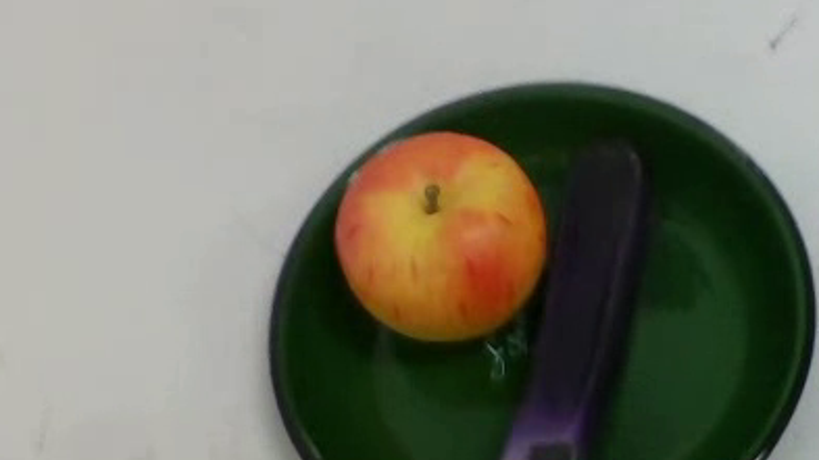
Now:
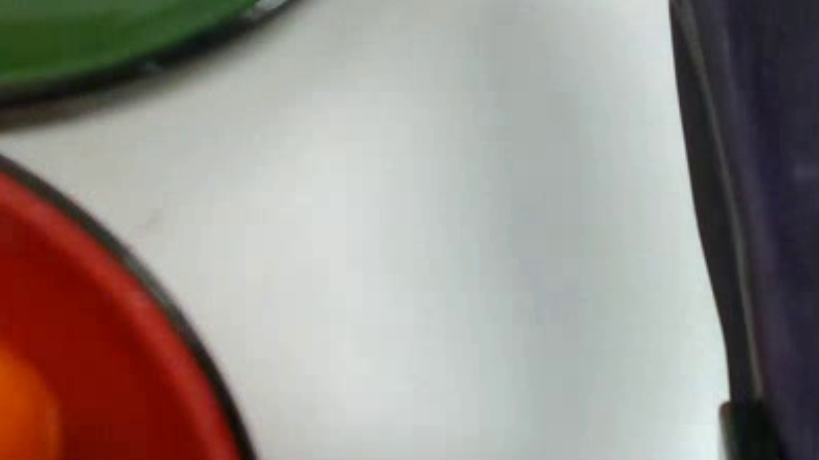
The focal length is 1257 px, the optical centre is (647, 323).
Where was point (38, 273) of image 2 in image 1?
out of view
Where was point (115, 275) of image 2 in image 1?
out of view
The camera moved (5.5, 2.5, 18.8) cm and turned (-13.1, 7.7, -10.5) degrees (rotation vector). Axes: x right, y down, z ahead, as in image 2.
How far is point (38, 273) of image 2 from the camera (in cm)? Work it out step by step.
Same point in image 1: out of view, so can't triangulate
Depth by eye ≈ 25.5 cm
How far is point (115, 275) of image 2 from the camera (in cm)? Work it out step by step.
Same point in image 1: out of view, so can't triangulate
Depth by eye ≈ 24.4 cm
